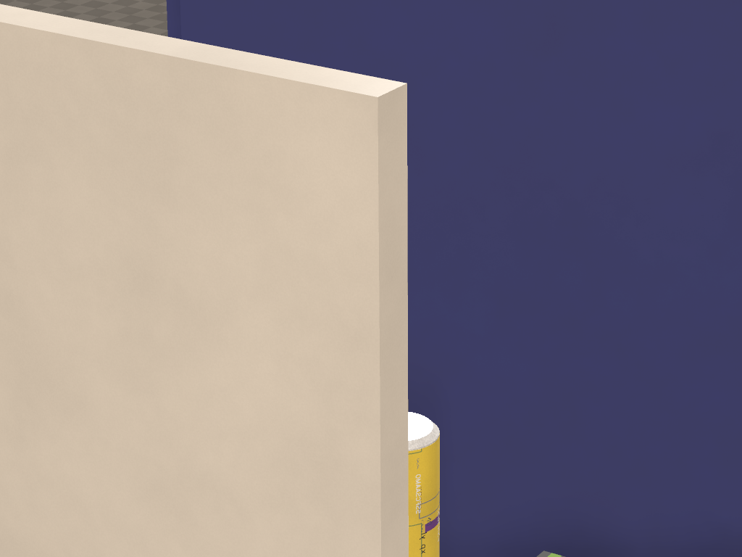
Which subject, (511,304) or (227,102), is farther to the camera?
(511,304)

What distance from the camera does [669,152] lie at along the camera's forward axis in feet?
5.329

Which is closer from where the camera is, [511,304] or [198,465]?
[198,465]

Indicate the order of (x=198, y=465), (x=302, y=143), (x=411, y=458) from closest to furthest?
(x=302, y=143) < (x=198, y=465) < (x=411, y=458)

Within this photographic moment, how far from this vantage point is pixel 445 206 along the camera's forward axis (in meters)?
1.640

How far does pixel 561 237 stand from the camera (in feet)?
5.402

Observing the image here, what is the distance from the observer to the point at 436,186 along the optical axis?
1.635 m

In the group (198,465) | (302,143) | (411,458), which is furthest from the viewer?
(411,458)

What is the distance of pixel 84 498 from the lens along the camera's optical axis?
3.702 feet

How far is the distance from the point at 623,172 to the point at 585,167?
2.4 cm

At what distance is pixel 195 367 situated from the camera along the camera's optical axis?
1.067 meters

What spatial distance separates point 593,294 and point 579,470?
12.4 cm

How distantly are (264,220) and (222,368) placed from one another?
2.85 inches

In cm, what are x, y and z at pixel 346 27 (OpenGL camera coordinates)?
(-1.5, 15.3, -159.7)

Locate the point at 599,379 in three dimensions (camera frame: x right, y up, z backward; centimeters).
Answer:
(14.7, -6.5, -168.3)

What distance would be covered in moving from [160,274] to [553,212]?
2.015 feet

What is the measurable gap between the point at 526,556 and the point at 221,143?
0.766 meters

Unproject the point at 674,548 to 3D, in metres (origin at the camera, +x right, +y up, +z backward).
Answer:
(0.201, -0.178, -1.728)

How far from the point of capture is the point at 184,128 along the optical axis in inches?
40.51

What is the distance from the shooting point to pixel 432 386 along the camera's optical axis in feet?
5.532

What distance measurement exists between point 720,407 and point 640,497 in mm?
81

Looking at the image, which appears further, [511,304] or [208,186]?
[511,304]

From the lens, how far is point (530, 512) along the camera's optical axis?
1719 mm
